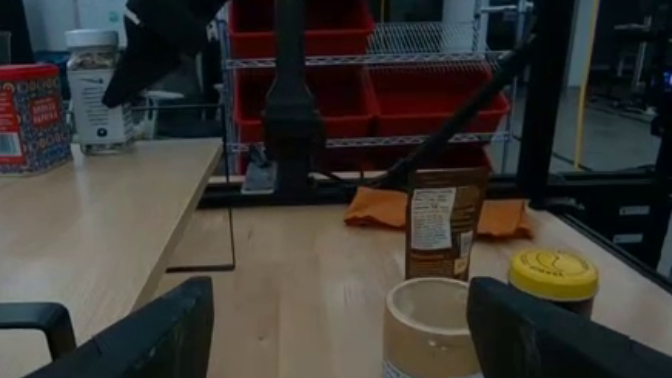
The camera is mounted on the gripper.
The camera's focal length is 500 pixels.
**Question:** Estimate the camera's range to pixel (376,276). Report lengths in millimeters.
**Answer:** 531 millimeters

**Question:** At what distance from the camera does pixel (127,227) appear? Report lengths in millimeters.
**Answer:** 268 millimeters

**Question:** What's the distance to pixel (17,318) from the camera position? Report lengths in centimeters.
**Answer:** 12 centimeters

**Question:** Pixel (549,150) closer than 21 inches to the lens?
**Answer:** no

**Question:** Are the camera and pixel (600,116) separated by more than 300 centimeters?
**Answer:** yes

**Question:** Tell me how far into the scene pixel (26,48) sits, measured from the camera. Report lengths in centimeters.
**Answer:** 357 centimeters

